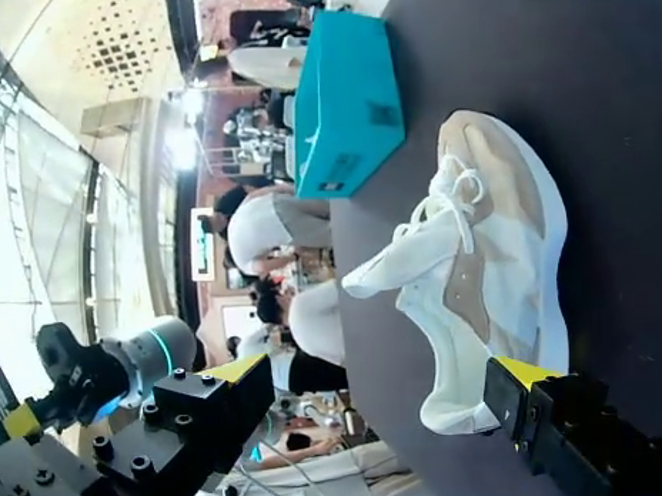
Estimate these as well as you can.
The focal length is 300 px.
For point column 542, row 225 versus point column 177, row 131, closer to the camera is point column 542, row 225.
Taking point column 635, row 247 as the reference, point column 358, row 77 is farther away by 0.322 meters.
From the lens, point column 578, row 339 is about 0.171 meters away.
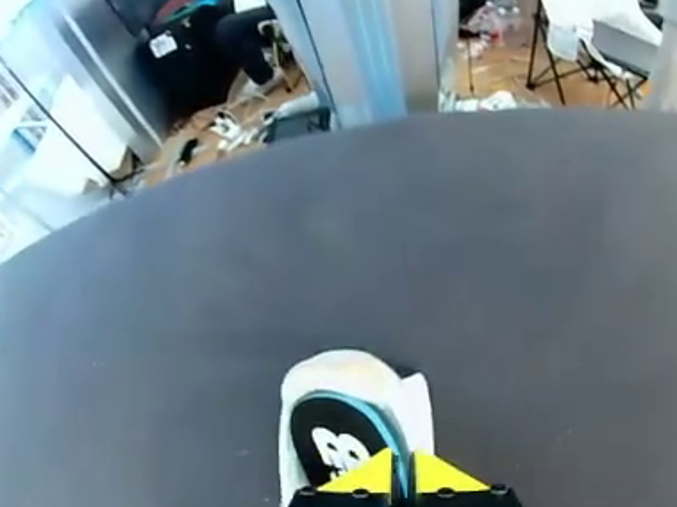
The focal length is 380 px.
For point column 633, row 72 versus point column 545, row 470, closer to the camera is point column 545, row 470.
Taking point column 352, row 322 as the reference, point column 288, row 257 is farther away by 0.051 meters.
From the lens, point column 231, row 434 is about 0.293 meters away.
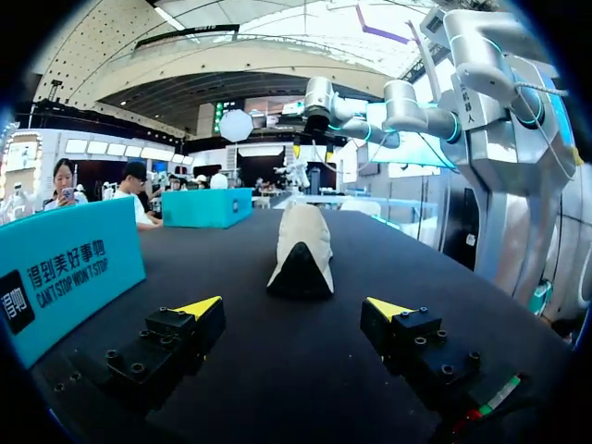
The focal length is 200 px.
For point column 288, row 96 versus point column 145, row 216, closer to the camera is point column 145, row 216.
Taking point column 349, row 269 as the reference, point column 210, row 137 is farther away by 6.397 meters.
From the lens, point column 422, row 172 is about 3.295 meters away.
